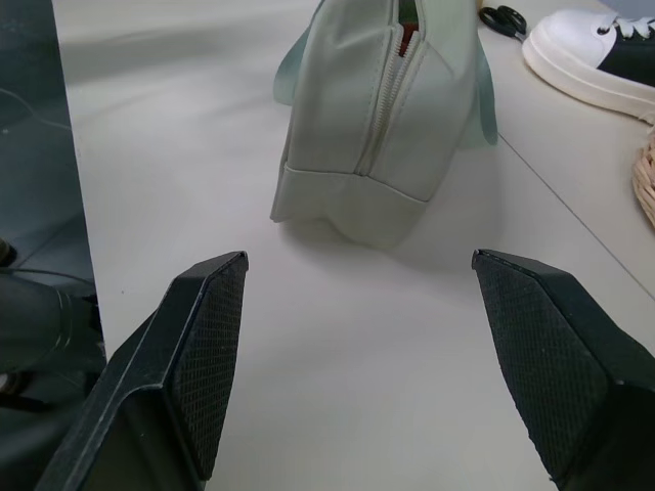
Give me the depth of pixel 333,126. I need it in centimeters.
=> 22.4 centimeters
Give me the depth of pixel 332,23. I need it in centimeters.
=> 21.2 centimeters
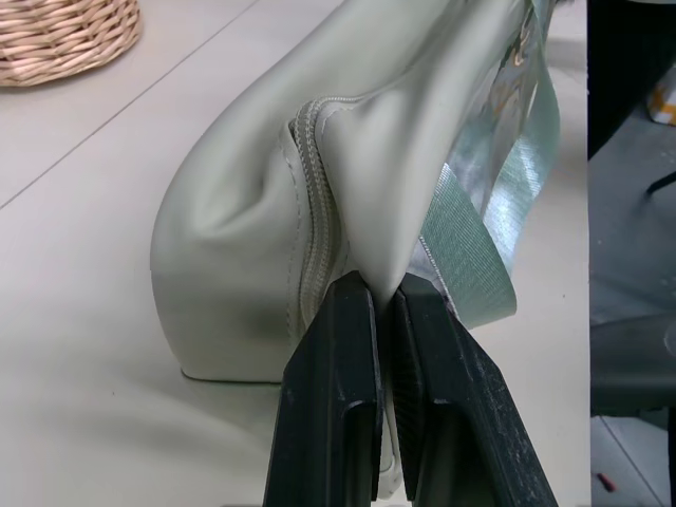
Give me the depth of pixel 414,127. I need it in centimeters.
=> 9.6 centimeters
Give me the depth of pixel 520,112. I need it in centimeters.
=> 17.0 centimeters
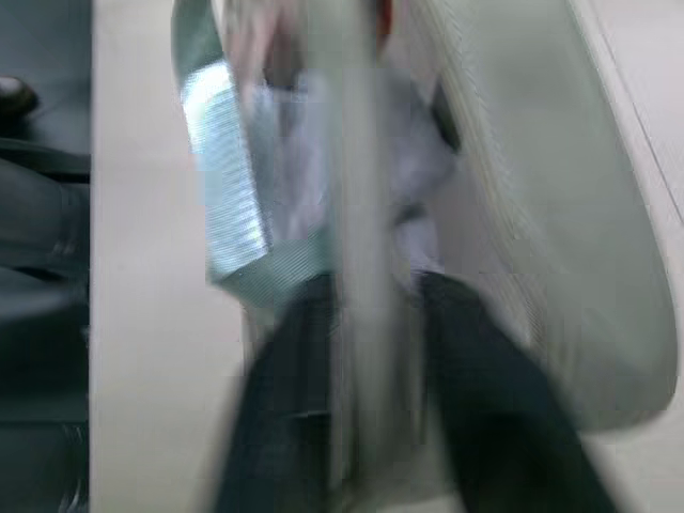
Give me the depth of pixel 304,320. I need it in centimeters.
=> 7.0 centimeters
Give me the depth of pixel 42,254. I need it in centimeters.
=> 41.0 centimeters
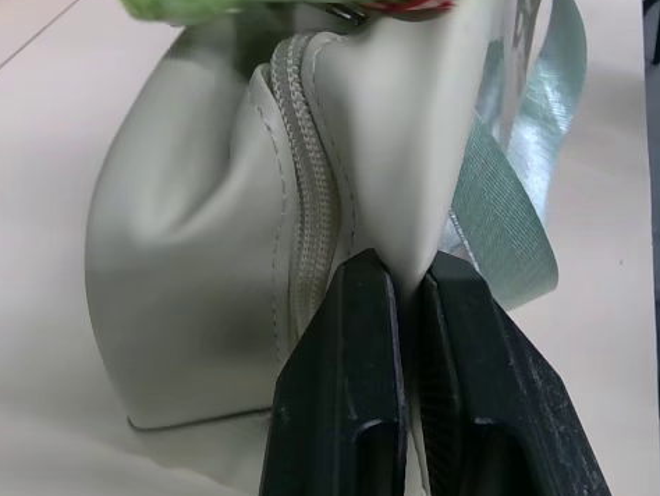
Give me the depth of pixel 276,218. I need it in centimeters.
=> 10.1 centimeters
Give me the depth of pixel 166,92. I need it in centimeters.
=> 10.9 centimeters
